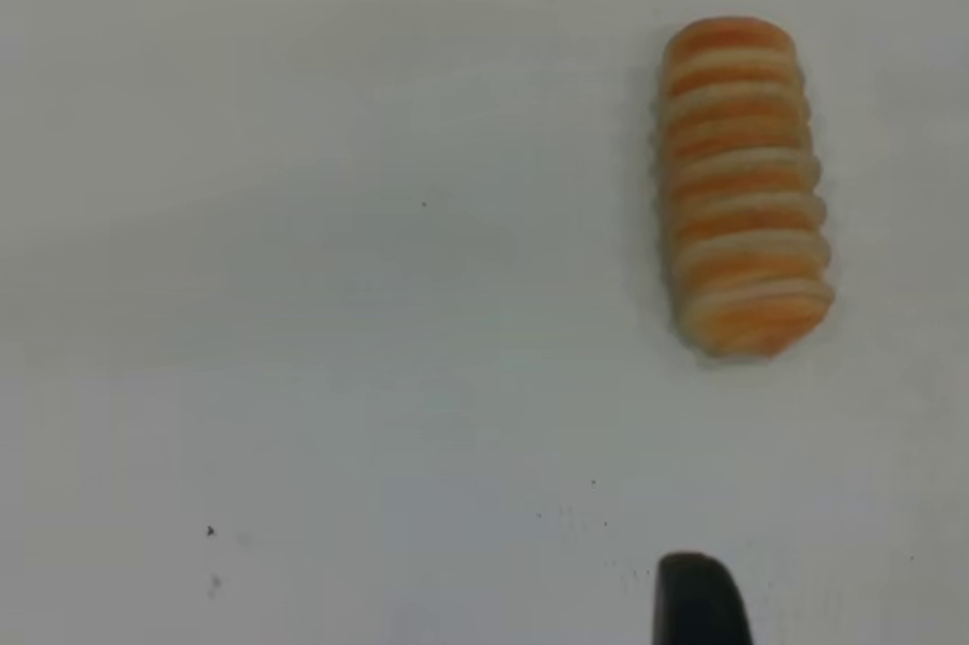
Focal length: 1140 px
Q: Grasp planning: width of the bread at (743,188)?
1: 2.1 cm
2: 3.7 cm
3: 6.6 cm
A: 3
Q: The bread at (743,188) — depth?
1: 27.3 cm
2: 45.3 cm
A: 2
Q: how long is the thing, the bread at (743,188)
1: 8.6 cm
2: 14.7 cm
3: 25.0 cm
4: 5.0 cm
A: 2
